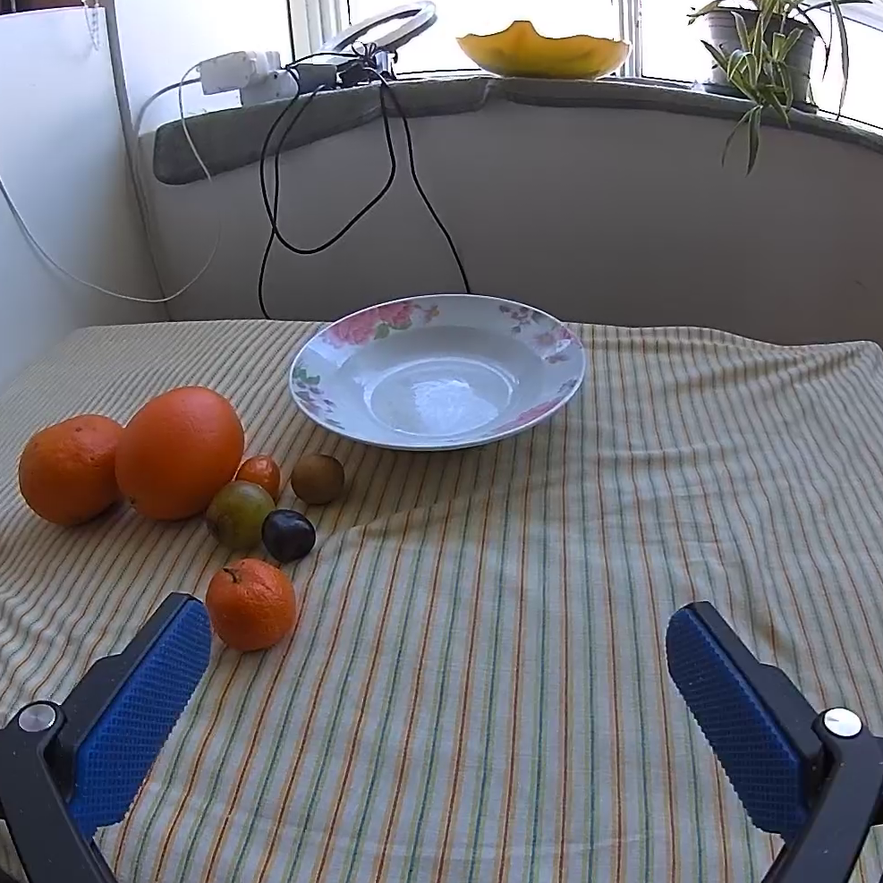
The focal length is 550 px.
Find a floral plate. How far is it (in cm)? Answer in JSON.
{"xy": [448, 371], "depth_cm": 35.9}
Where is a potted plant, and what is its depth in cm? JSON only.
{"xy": [761, 28], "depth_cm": 31.6}
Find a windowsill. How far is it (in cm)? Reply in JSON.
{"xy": [230, 137], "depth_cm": 52.8}
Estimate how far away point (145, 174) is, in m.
0.571
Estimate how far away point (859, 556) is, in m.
0.211
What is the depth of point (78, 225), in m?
0.504
